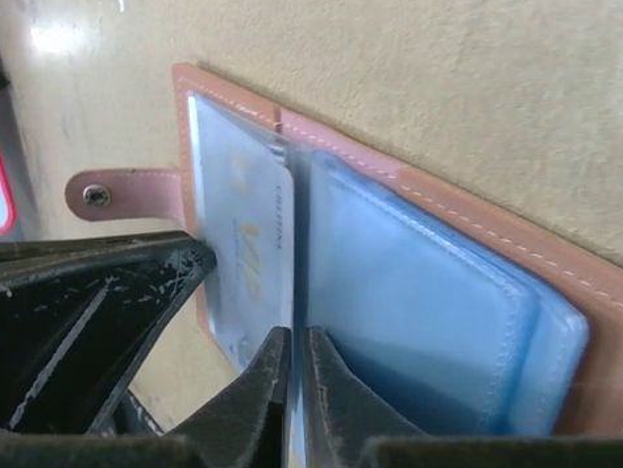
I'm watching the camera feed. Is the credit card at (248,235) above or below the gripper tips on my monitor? The credit card at (248,235) appears above the gripper tips in the picture.
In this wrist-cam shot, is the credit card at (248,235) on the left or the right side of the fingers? Left, I think.
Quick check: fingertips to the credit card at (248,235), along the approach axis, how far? 0.032 meters from the fingertips.
